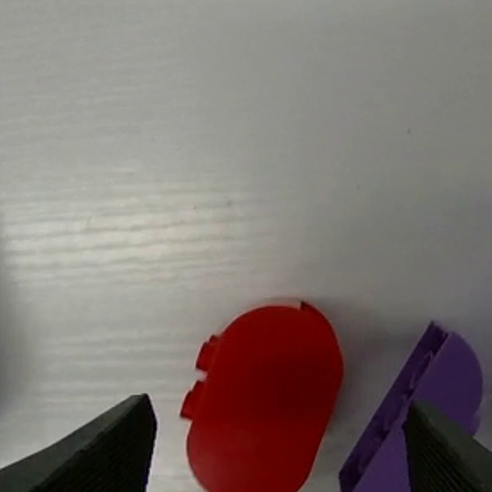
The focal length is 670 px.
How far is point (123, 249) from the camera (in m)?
0.220
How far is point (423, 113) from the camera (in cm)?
21.2
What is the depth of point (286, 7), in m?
0.208
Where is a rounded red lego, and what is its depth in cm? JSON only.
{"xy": [261, 409], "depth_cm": 19.2}
